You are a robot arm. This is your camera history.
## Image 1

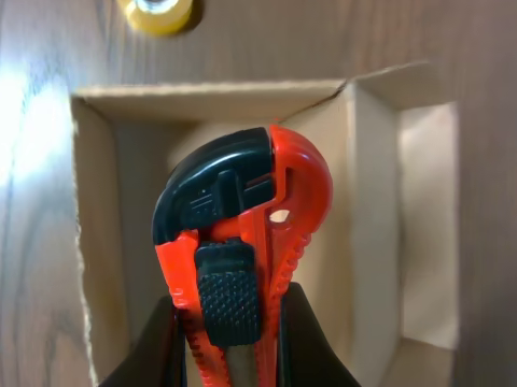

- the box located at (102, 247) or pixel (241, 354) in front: pixel (241, 354)
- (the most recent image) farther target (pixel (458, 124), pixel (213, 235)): pixel (458, 124)
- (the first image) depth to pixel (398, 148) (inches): 11.8
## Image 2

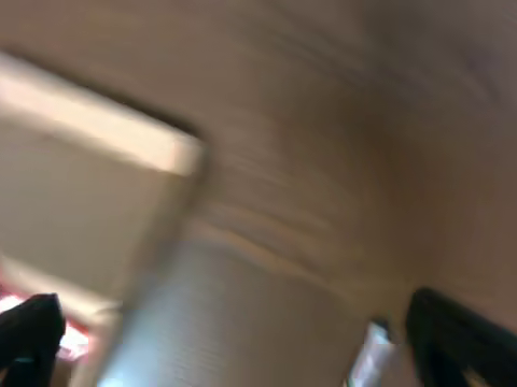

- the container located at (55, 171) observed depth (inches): 11.5
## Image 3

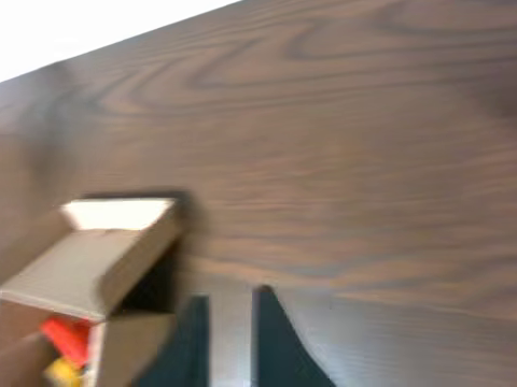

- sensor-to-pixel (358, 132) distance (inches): 13.6
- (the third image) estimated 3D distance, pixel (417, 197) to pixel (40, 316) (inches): 18.1
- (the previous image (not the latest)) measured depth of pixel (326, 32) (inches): 13.3
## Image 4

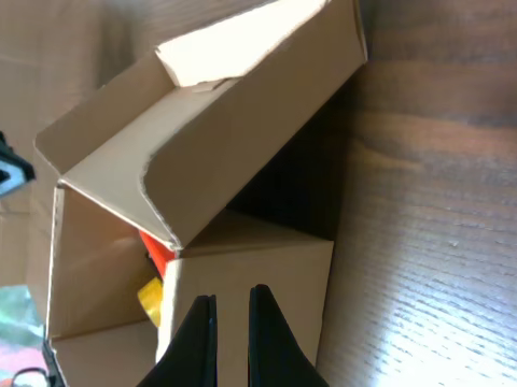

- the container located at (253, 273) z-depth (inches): 6.1
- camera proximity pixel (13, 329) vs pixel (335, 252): pixel (335, 252)
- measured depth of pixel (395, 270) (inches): 6.8
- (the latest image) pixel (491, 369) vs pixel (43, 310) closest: pixel (491, 369)
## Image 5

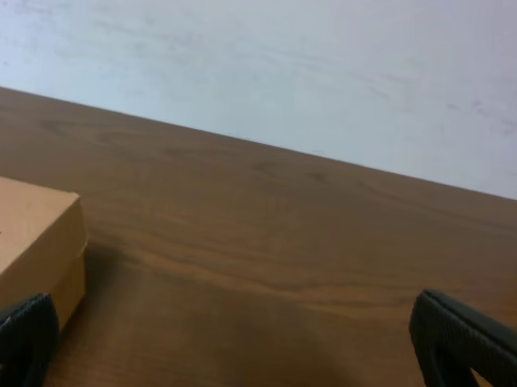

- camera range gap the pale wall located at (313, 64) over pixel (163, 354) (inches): 11.8
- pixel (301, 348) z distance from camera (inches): 11.4
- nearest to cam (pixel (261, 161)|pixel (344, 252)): pixel (344, 252)
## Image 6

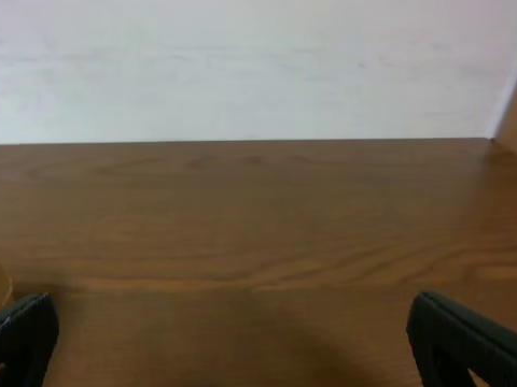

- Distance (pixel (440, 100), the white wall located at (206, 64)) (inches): 16.6
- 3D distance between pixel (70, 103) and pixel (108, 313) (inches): 15.5
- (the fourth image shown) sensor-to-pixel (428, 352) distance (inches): 6.3
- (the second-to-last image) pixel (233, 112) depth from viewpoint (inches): 23.4
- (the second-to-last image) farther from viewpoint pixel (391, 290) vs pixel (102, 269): pixel (391, 290)
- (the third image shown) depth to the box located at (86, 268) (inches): 14.9
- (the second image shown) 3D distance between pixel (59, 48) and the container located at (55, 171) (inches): 4.4
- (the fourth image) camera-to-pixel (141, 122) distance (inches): 11.0
